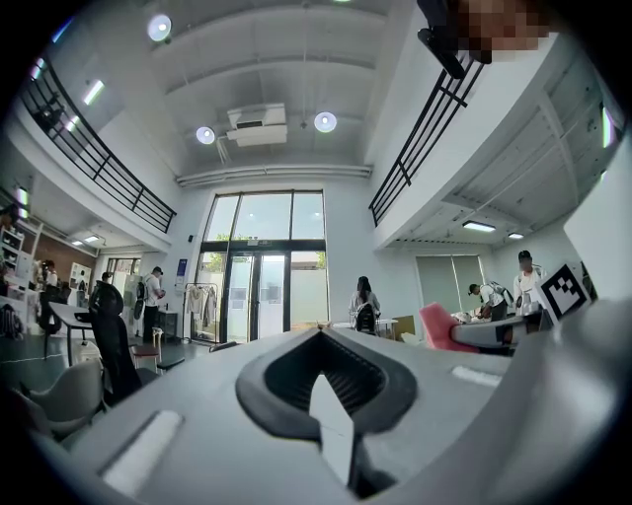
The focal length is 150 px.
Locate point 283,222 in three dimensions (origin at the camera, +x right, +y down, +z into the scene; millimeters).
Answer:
(-898, -869, 3866)

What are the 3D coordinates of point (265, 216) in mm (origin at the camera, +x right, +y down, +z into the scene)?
(-1443, -1062, 3911)

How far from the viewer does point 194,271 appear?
319.2 centimetres

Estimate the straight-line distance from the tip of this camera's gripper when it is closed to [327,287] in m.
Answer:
3.342

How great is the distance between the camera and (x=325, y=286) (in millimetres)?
3399

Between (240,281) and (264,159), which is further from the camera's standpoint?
(264,159)

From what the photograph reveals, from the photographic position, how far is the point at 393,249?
137.04 inches

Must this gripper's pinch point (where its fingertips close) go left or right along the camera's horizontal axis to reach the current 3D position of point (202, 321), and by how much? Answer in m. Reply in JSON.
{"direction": "left", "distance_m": 2.303}

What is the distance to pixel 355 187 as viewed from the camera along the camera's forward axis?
158.49 inches

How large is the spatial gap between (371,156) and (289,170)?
2.227 m

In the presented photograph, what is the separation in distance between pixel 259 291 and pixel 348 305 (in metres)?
2.023

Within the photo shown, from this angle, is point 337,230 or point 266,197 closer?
point 337,230

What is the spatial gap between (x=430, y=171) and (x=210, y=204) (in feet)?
17.279

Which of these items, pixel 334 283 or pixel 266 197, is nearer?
pixel 334 283

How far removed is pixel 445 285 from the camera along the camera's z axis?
333.8 centimetres

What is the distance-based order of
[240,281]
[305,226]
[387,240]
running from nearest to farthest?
[387,240] → [240,281] → [305,226]

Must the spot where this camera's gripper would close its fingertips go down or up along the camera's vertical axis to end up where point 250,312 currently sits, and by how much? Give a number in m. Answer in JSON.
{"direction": "down", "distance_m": 1.240}

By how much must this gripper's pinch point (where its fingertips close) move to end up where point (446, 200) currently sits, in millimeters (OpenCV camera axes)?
(1838, -834, 1571)

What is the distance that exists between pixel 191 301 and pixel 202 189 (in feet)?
11.059

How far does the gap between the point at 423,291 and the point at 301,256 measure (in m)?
3.158

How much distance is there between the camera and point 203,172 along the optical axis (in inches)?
145.75

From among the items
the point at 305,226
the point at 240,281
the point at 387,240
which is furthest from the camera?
the point at 305,226

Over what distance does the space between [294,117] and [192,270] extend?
4.789 meters

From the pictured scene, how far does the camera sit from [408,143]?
2020 millimetres

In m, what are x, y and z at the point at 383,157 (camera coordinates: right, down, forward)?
(1.565, -2.332, 3.020)

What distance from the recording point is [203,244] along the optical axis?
11.567ft

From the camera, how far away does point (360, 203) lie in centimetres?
385.4
